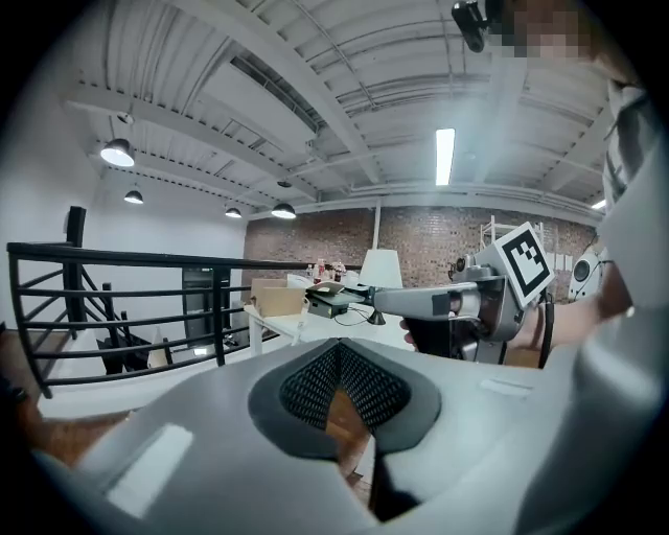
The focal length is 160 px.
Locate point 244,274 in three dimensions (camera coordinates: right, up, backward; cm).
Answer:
(-396.3, -48.1, -631.5)

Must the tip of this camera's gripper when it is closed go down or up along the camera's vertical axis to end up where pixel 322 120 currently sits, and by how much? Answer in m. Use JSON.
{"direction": "up", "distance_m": 2.107}

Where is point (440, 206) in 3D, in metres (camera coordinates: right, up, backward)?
(2.168, 1.172, -2.781)

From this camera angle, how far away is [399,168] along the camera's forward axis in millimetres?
2749

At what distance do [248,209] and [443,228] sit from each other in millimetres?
6937

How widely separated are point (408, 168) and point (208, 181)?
4.87 metres

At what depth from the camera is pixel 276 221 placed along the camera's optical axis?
532.1cm

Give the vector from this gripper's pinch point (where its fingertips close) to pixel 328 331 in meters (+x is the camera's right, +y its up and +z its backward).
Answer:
(-0.034, -0.230, -0.509)

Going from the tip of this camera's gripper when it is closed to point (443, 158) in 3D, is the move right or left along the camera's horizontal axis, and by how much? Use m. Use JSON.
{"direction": "right", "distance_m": 1.284}

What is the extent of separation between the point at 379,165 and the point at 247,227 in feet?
19.56

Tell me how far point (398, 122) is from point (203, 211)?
6361 millimetres

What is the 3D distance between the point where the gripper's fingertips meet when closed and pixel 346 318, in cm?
72.1

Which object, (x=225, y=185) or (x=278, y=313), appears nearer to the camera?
(x=278, y=313)

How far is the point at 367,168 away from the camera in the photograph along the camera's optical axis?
100.12 inches

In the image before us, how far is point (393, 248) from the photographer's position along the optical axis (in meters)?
3.26

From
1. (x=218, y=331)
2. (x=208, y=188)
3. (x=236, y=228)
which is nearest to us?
(x=218, y=331)

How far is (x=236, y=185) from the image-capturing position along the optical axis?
3969 millimetres

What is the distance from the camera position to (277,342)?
1.51 meters

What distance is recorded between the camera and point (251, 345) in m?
0.78

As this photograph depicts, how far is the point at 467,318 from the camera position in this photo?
0.13m

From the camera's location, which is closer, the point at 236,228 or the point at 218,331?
the point at 218,331

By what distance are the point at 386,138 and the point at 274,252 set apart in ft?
15.18

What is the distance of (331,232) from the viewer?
4108 mm

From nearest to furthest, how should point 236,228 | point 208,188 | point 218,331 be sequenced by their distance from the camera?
point 218,331, point 208,188, point 236,228

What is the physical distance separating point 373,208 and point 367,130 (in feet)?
6.02

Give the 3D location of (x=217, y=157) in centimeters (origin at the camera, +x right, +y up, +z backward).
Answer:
(-255.4, 232.2, -257.7)

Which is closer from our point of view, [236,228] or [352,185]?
[352,185]
